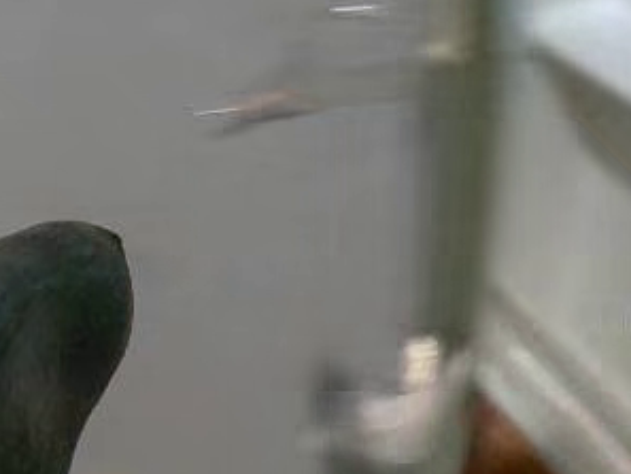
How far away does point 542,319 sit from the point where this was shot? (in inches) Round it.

Roughly 29 inches.

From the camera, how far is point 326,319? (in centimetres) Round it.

Its depth is about 26 centimetres.

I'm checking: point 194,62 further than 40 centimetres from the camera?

No

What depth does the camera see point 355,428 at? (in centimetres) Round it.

That's 29 centimetres.

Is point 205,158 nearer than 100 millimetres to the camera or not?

No

